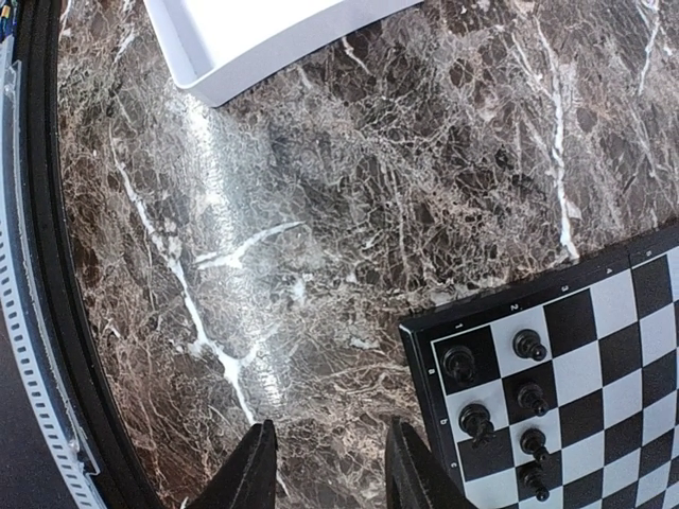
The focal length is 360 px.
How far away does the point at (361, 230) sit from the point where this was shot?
Roughly 19.8 cm.

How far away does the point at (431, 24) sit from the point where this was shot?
Roughly 18.6 cm.

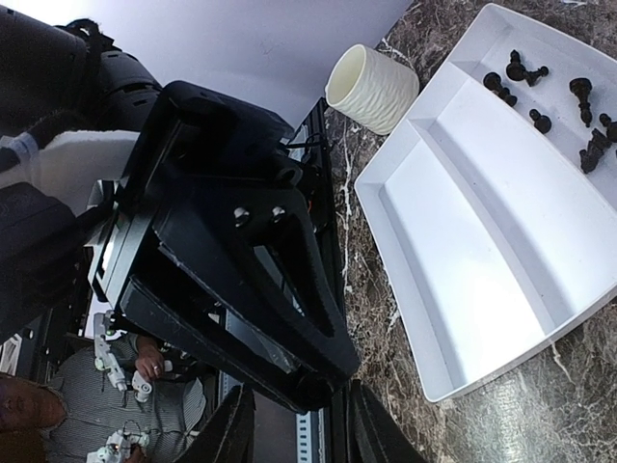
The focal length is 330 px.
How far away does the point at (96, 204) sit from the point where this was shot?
Roughly 10.3 cm.

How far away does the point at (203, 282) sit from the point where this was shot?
Roughly 9.4 cm.

